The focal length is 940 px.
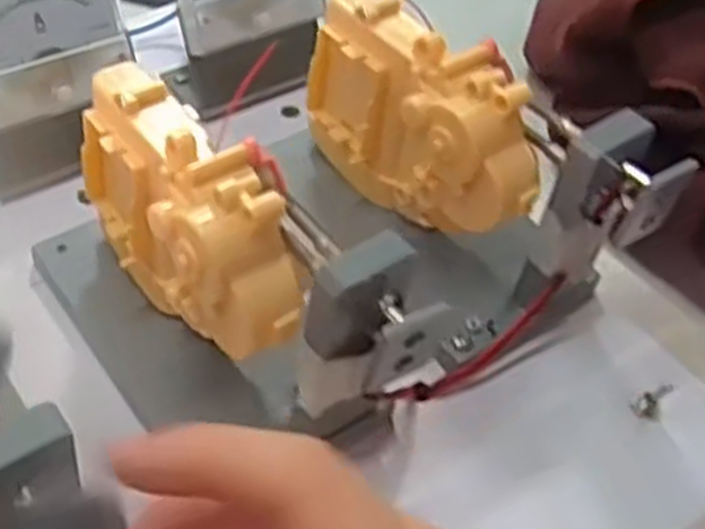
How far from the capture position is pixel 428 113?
0.991 feet

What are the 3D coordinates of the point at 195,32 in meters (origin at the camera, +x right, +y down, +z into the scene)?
(-0.063, -0.093, 0.368)

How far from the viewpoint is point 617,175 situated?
29.6 centimetres

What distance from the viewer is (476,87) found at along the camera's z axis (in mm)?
297

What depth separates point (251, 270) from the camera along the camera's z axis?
253 mm

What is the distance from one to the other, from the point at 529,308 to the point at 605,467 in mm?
53

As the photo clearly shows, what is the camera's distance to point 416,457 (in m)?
0.306

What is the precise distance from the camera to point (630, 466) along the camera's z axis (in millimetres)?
314

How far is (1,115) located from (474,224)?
17.0 cm

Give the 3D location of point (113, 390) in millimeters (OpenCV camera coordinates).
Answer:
(-78, 41, 302)

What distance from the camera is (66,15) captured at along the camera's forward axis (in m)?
0.335

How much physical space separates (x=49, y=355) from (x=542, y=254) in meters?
0.165

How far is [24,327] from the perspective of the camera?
0.311 m

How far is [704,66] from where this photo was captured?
482 mm

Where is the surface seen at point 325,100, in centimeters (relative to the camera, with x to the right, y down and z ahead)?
(-1.1, -6.3, 36.0)
